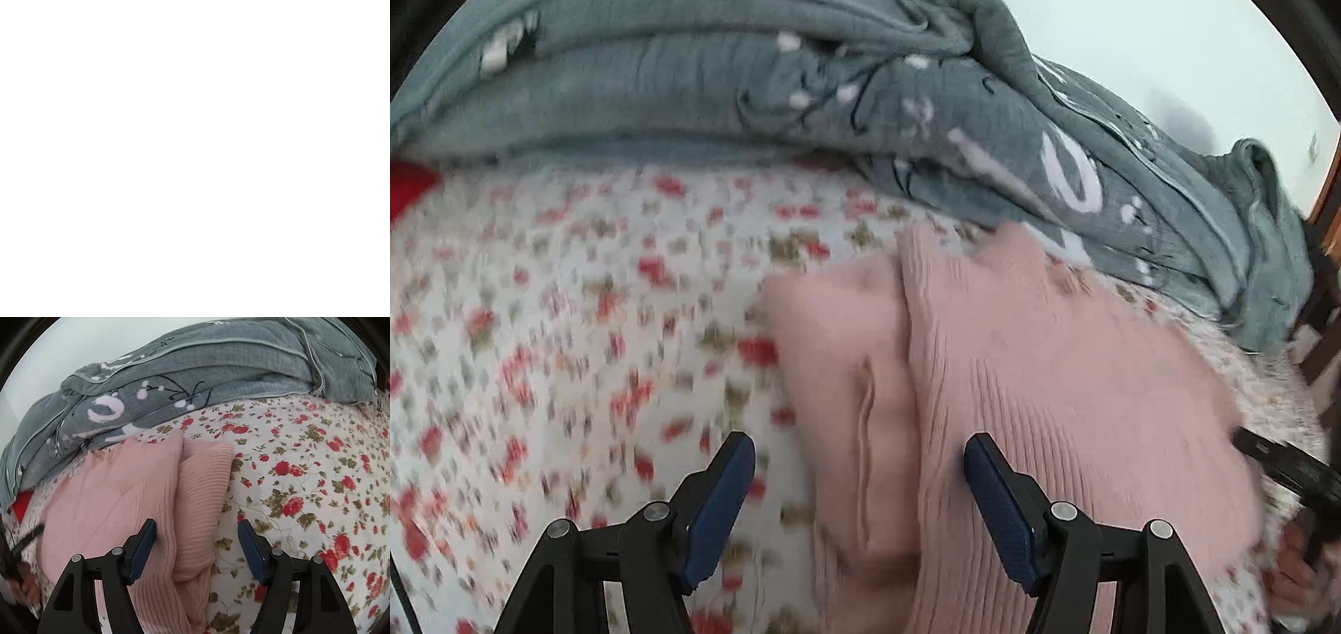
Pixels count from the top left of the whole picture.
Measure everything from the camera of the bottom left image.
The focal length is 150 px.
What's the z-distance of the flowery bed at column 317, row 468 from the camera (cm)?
12.6

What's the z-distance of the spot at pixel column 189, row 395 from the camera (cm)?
25.0

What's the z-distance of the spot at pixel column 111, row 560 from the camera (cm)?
6.2

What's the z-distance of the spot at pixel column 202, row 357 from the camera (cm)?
19.0

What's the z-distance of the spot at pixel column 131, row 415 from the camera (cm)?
26.4

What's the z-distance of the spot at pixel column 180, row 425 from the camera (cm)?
25.2

